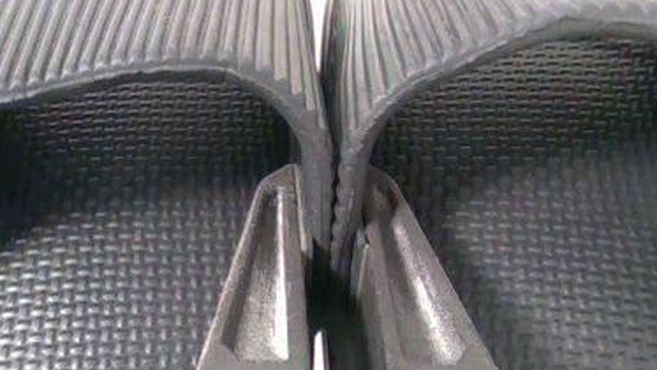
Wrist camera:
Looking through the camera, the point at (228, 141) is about 16.5 cm away.
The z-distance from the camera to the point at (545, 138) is 17.2 cm.
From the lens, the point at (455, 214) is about 16.1 cm away.
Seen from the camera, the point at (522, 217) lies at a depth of 16.3 cm.
